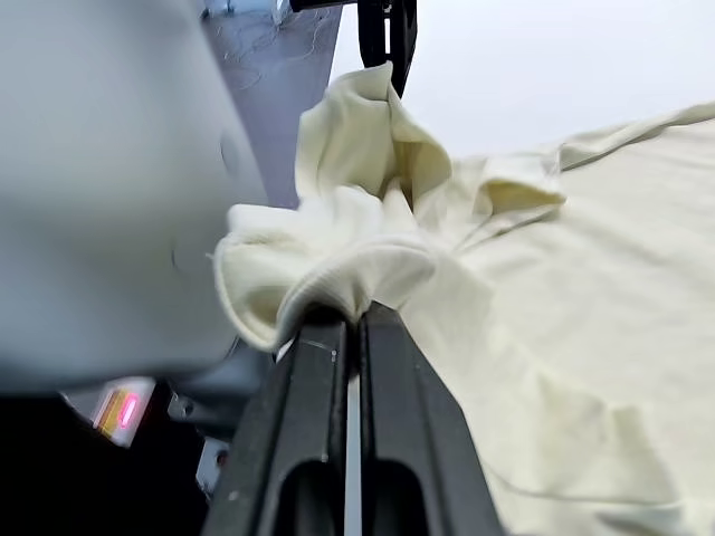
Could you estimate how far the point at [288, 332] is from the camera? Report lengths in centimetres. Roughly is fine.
~8cm
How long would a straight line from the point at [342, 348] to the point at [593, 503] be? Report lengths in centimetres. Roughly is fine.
~16cm
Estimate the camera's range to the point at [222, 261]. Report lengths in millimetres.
~85mm
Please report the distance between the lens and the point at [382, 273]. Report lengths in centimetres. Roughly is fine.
~9cm
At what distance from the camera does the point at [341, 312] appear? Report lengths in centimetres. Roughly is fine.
~8cm
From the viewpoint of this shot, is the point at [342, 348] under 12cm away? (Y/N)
Y
